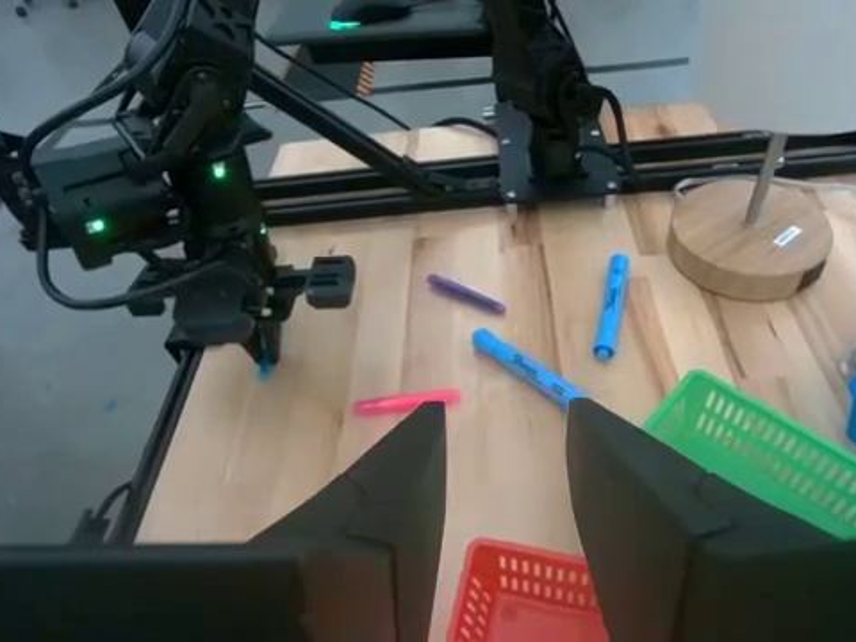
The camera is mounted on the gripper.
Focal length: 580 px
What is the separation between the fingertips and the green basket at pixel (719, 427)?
36.0 cm.

